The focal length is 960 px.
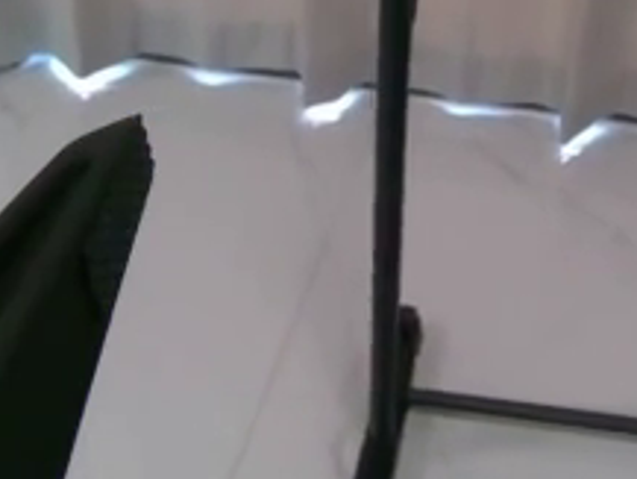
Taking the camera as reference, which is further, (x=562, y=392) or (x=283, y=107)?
(x=283, y=107)

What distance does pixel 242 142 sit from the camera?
4.777 ft

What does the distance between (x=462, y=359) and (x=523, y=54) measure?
0.575 metres

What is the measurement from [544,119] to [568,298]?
415 millimetres

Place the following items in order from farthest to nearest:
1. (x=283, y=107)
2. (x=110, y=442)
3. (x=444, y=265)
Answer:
(x=283, y=107) → (x=444, y=265) → (x=110, y=442)

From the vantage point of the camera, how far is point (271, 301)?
46.43 inches

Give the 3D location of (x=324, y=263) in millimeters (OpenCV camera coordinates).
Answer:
(14, 29, 1237)

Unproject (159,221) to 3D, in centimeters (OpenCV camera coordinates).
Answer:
(-20.2, -2.5, 130.0)

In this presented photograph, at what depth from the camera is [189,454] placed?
996mm

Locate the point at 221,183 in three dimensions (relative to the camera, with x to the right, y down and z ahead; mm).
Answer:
(-129, -80, 1374)

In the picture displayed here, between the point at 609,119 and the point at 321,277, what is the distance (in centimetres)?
57.7

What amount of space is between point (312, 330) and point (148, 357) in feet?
0.611

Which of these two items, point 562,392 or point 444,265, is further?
point 444,265

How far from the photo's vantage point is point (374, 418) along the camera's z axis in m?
0.933

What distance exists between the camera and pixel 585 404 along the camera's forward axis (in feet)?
3.422

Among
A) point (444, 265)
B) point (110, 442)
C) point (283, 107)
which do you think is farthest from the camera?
point (283, 107)

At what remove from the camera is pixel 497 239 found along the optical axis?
1.268m

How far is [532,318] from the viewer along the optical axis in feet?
3.772

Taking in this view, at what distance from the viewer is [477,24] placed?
1.443 meters

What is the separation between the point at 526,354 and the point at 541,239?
22.1cm

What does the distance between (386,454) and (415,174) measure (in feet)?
1.778

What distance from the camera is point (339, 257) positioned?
1248mm

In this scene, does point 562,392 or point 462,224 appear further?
point 462,224
